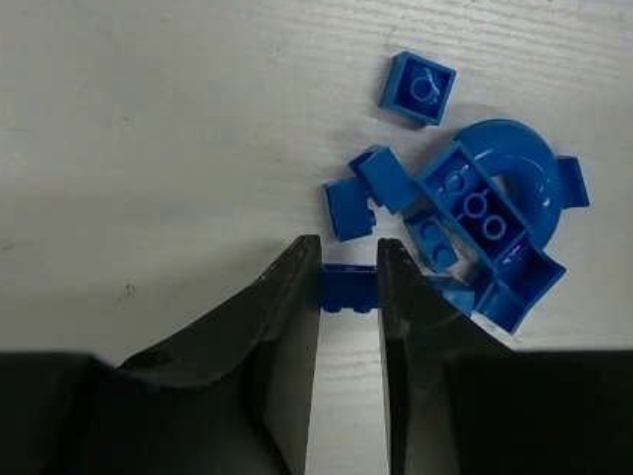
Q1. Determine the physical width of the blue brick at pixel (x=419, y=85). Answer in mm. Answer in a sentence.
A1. The span of the blue brick at pixel (x=419, y=85) from edge to edge is 17 mm.

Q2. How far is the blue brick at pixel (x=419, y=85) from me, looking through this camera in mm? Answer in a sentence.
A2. The blue brick at pixel (x=419, y=85) lies at roughly 162 mm from the camera.

